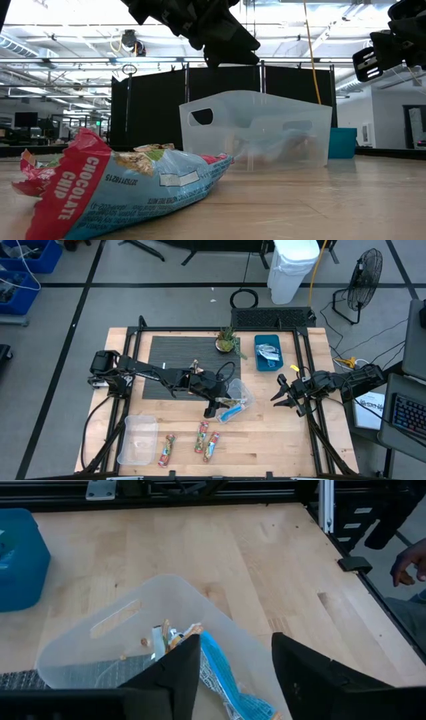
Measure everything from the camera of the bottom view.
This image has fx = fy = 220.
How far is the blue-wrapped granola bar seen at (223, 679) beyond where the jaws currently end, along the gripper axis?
Approximately 6.9cm
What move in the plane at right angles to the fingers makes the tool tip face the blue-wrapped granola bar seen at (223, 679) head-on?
0.2cm left; 8.2cm down
